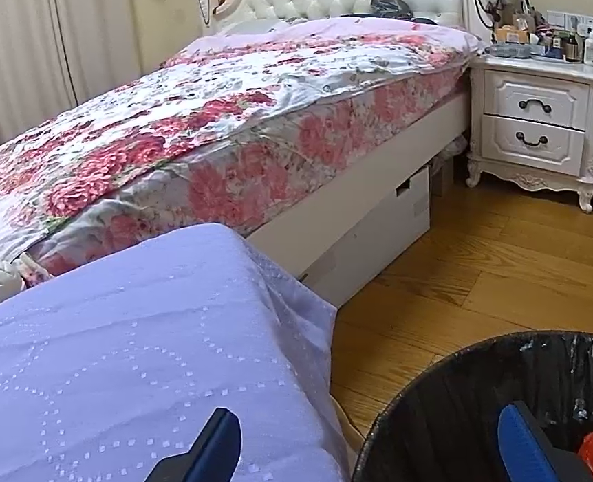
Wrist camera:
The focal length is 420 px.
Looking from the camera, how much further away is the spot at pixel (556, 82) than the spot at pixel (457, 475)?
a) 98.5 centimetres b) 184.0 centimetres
a)
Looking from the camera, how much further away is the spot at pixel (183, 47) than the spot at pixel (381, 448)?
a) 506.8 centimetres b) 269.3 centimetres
b)
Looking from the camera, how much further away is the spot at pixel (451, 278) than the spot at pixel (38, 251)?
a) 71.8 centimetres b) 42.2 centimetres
a)
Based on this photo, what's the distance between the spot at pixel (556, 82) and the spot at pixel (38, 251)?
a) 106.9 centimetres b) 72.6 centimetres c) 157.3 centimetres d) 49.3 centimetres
c)
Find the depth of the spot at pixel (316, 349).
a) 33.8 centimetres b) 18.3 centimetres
a)
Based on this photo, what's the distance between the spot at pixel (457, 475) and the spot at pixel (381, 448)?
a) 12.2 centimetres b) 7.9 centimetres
b)
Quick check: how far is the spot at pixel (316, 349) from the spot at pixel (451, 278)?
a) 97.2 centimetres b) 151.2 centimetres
a)
